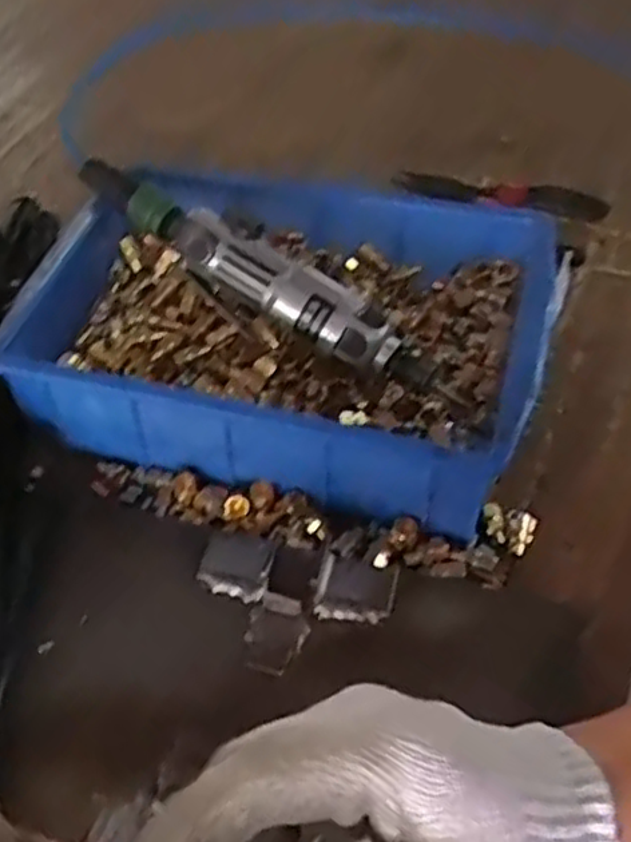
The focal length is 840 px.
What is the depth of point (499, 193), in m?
0.63
